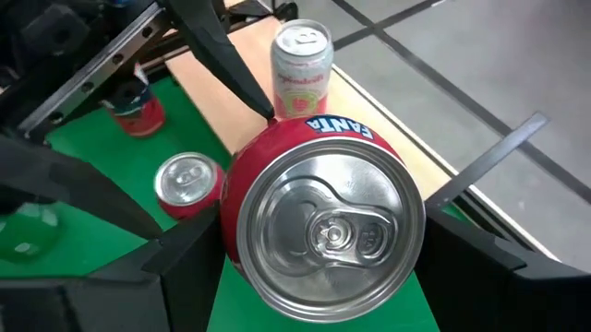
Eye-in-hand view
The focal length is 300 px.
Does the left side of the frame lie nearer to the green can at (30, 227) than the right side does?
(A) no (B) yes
B
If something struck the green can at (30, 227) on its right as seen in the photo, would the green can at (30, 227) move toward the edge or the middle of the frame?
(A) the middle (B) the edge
B
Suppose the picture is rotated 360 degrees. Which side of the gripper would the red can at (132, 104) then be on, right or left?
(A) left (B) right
A
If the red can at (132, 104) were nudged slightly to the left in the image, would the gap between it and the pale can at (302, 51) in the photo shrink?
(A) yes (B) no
B
